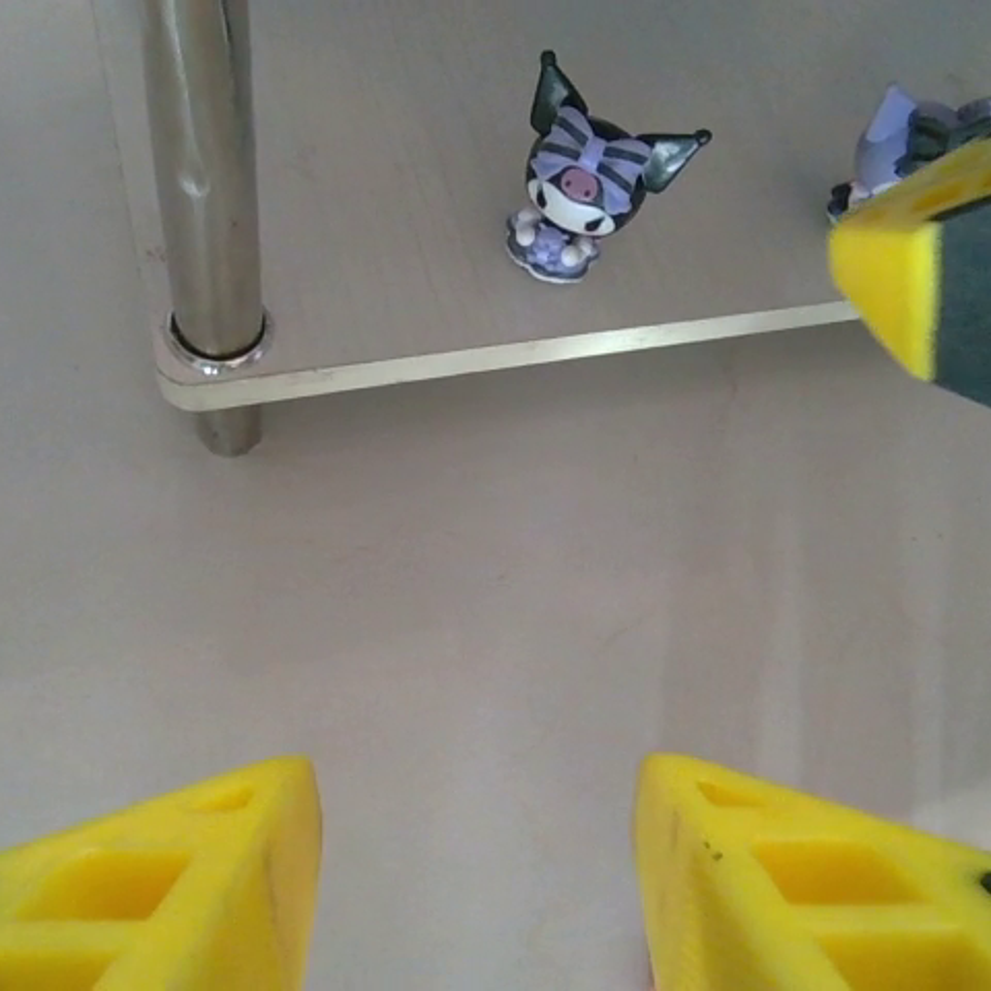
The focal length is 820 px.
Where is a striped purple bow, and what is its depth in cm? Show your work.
Position in the image: (616, 164)
Endpoints: (546, 137), (636, 183)
Span in pixels = sqrt((636 - 546)^2 + (183 - 137)^2) = 101 px
Physical span: about 2.9 cm
Distance from the camera = focal length * physical span / span in pixels = 820 * 2.9 / 101 = 23.5 cm
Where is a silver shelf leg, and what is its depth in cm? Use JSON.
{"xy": [199, 42], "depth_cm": 14.6}
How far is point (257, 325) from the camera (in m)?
0.233
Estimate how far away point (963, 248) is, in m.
0.151
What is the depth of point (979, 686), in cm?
32.4
